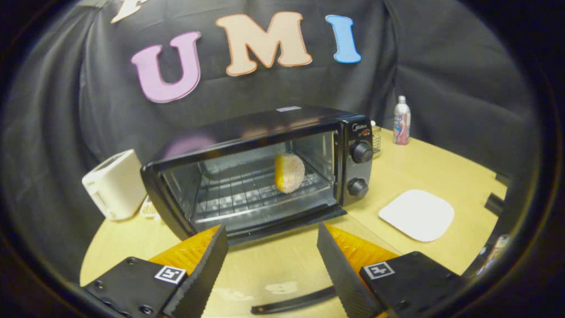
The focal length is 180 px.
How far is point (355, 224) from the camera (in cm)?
28.2
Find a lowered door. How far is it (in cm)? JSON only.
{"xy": [270, 277], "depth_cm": 20.9}
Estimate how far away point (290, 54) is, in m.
0.620
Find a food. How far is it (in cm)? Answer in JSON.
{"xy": [290, 172], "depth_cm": 27.0}
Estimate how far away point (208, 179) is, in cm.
38.1
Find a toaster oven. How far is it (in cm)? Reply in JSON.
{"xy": [258, 171], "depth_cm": 40.0}
